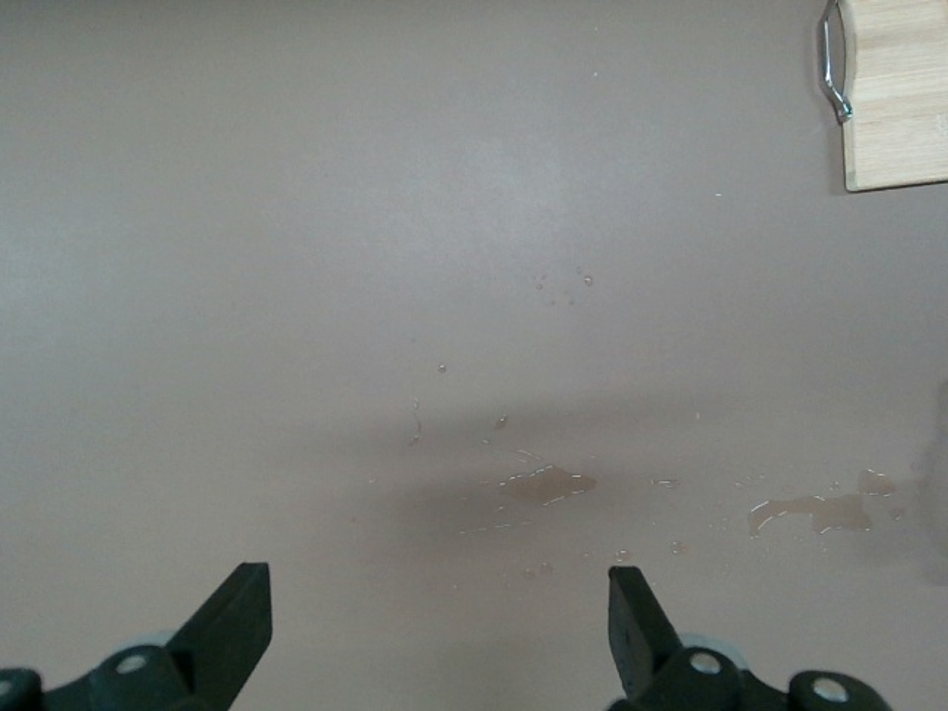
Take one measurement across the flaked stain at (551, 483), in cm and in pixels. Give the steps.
True size ≈ 7.2 cm
Opposite edges: (512, 495), (584, 474)
Size in the image = √((584 - 512)² + (495 - 474)²) = 75 px
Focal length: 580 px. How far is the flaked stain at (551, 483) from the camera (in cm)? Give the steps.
Distance from the camera = focal length · true size / size in the image = 580 · 7.2 / 75 = 55.7 cm
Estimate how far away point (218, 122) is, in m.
0.52
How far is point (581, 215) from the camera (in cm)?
51.8
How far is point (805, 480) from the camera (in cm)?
53.9
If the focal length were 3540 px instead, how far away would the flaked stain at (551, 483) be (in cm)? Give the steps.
Distance from the camera = focal length · true size / size in the image = 3540 · 7.2 / 75 = 339.8 cm
